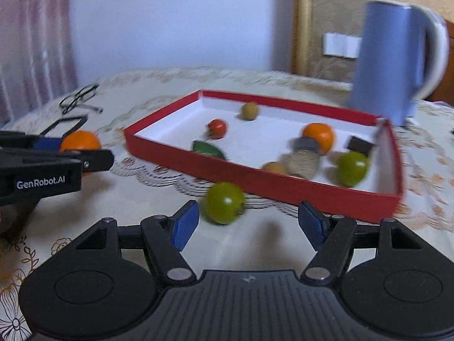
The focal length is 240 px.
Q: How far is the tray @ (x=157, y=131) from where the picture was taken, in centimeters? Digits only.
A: 32.3
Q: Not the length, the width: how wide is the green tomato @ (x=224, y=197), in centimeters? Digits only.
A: 3.0
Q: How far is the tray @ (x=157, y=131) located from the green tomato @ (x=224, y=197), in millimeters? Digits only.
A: 195
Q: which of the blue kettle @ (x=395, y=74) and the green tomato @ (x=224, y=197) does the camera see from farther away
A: blue kettle
